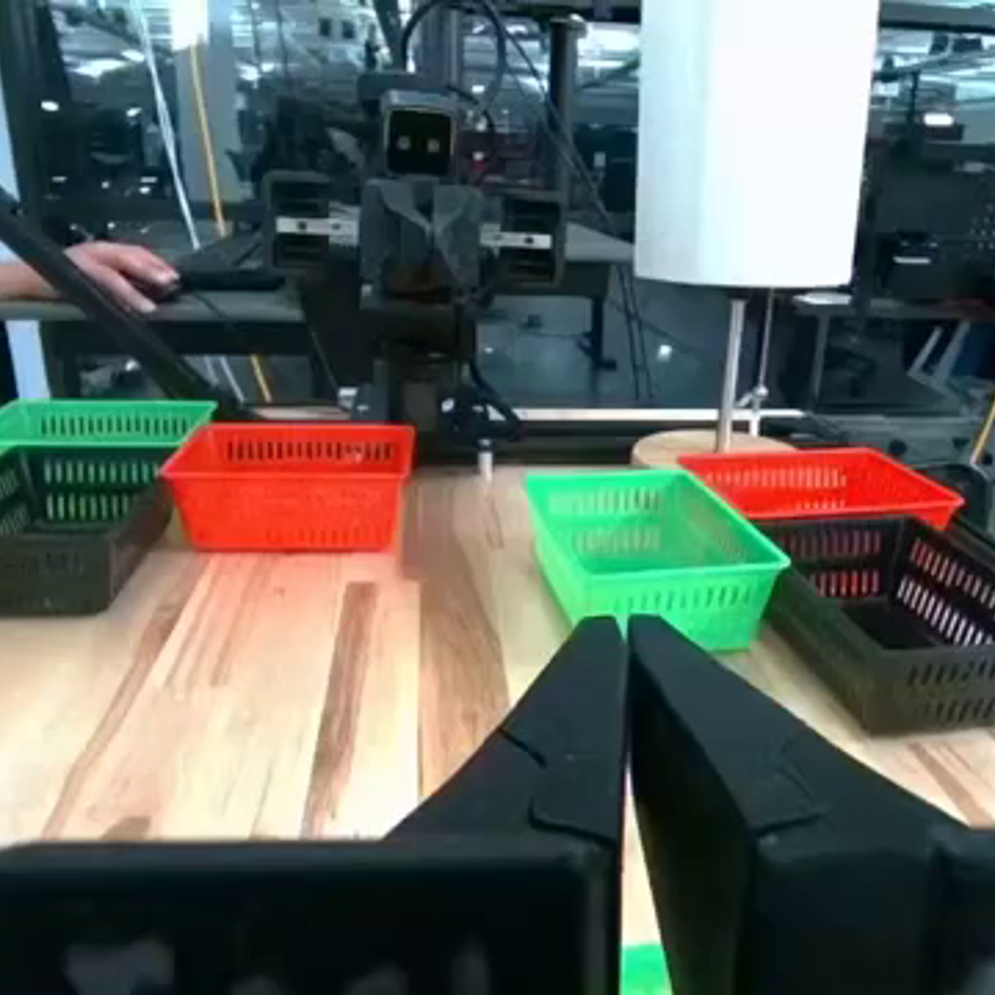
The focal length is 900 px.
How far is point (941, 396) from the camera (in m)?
3.39
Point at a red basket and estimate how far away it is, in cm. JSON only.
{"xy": [286, 487], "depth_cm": 55.8}
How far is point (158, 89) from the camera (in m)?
3.35
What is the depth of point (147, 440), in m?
0.66
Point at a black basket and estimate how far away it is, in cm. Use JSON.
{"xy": [910, 659], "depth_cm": 39.5}
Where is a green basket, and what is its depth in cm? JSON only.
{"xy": [648, 551], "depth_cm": 55.9}
